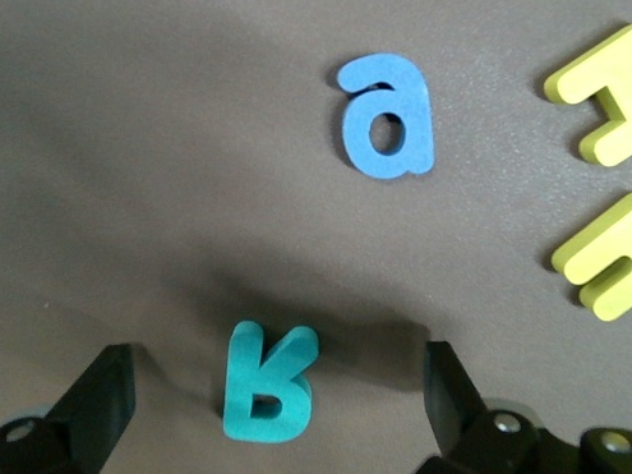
- In 3D, how far are the fingertips from the small blue foam letter at pixel x=267, y=403?
- 0.7 inches
